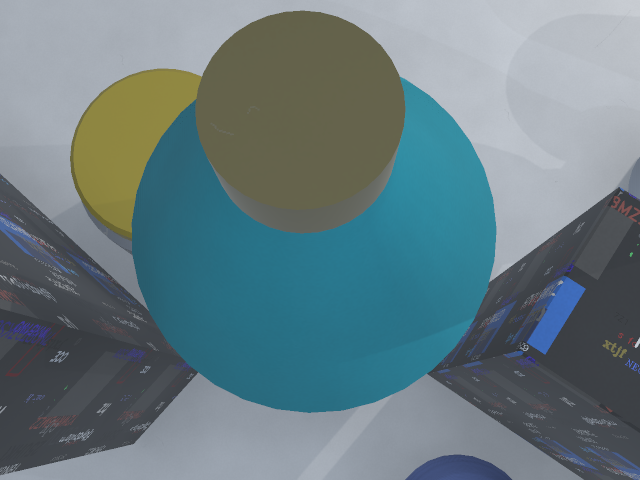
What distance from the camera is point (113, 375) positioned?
0.883 ft

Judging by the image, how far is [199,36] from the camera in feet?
1.475

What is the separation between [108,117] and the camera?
12.89 inches

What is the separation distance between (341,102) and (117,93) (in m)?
0.239

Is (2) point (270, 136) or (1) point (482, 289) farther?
(1) point (482, 289)

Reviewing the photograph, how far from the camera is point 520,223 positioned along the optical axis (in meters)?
0.425

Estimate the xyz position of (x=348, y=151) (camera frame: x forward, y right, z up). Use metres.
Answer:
(0.110, 0.004, 0.012)

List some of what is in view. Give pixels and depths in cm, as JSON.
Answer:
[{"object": "bottle", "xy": [312, 221], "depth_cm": 11.6}]

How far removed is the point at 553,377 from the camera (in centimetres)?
21.1

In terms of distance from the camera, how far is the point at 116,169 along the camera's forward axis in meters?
0.323

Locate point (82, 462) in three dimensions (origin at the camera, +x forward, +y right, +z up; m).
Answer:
(0.404, -0.123, -0.115)

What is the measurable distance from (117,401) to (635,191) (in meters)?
0.283

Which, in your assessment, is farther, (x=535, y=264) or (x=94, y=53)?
(x=94, y=53)

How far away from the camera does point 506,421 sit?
1.239 ft

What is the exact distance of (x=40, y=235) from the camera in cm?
32.5

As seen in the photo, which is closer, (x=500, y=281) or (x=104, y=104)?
(x=104, y=104)

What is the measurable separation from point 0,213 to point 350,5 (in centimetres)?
24.8

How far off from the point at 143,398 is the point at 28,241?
96 mm
